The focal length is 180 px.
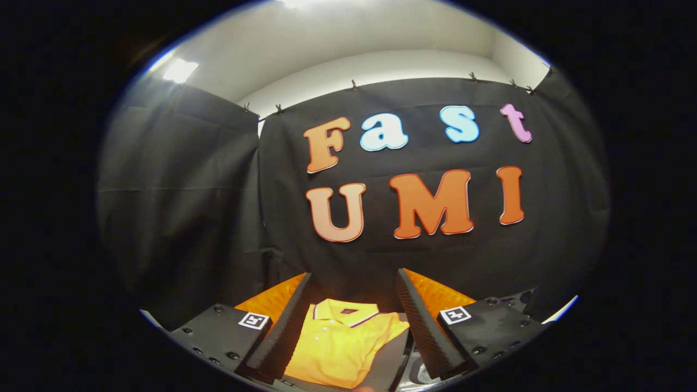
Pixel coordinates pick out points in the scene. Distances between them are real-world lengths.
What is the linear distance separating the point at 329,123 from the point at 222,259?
3.291ft

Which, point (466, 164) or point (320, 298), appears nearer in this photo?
point (466, 164)

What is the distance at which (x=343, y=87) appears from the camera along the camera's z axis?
100.8 centimetres

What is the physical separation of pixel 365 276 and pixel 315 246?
1.077 feet

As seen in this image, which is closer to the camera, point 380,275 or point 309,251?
point 380,275

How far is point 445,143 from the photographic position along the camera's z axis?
739 mm

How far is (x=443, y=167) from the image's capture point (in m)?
0.734

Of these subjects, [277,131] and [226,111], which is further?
[277,131]

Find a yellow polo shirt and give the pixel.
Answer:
[337,343]

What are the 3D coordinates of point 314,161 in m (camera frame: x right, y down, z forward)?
(-0.211, -0.233, 0.916)

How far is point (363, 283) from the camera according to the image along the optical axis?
0.823 m

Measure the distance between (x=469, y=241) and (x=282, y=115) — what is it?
56.56 inches

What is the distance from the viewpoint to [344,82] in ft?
3.391

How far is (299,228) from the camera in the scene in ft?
3.066

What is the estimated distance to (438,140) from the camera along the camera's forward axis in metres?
0.750

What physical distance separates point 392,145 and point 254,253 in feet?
3.199

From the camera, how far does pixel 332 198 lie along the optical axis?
87.5 cm

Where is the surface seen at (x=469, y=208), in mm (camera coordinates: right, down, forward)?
(541, 53, 685)
